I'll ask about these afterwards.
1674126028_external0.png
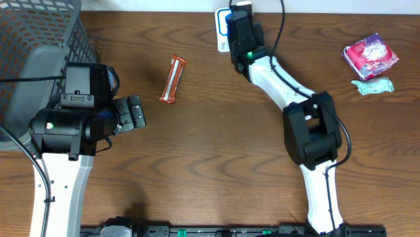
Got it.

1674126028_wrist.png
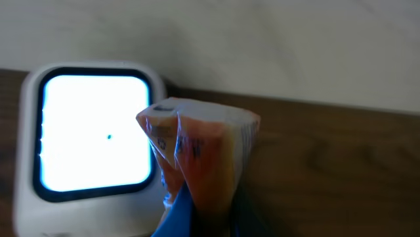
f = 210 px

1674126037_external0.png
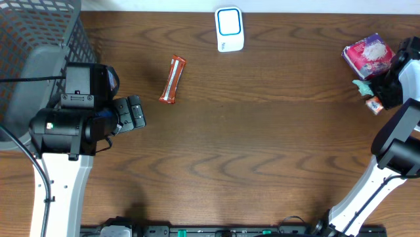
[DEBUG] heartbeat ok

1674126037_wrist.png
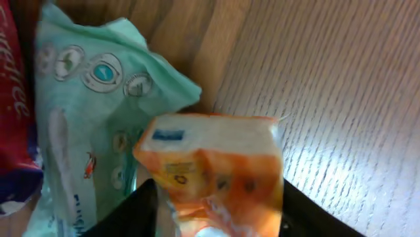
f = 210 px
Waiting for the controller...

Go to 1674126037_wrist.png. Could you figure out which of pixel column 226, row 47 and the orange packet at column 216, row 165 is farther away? Pixel column 226, row 47.
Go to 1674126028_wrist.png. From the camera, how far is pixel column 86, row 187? Approx. 12.8 cm.
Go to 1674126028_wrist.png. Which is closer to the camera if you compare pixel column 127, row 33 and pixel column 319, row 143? Pixel column 127, row 33.
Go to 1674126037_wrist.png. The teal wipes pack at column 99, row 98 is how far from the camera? Approx. 8.6 cm.
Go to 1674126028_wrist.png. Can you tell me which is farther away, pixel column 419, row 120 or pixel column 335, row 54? Pixel column 419, row 120.
